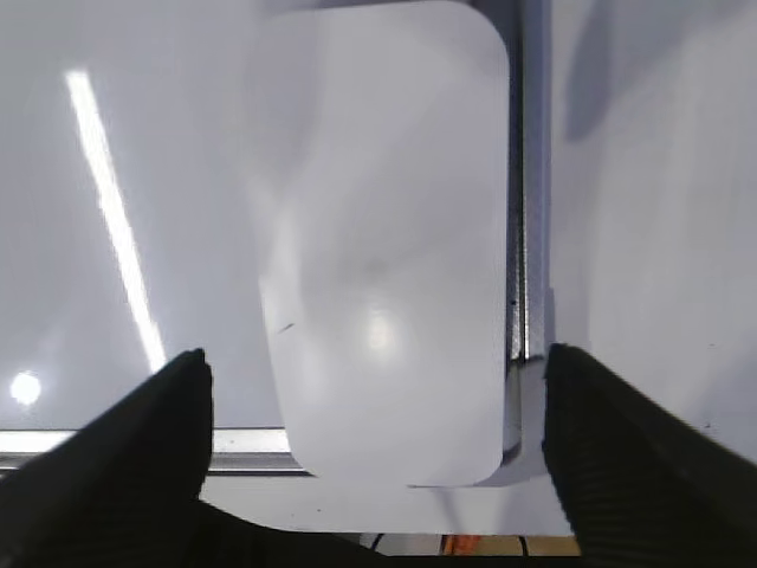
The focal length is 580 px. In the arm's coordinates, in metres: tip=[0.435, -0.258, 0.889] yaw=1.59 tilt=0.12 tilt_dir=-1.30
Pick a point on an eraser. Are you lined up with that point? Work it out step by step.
Eraser: pixel (380, 238)
Spot straight below the gripper: (385, 323)
Offset right in the image ≈ -0.002 m
Offset up in the image ≈ 0.022 m
Image right, in the arm's axes = (cos(yaw), sin(yaw)) = (cos(1.59), sin(1.59)) = (-0.019, 1.000)
Image up, in the arm's axes = (-sin(yaw), cos(yaw)) = (-1.000, -0.019)
Move = offset right × image right + offset up × image up = -0.002 × (-0.019, 1.000) + 0.022 × (-1.000, -0.019) = (-0.022, -0.002) m
Goal = tip + move = (0.435, -0.258) + (-0.022, -0.002) = (0.413, -0.260) m
Distance to move = √((-0.022)² + (-0.002)²) = 0.022 m
Lined up (within 0.02 m)? 0.022 ≥ 0.02, so no
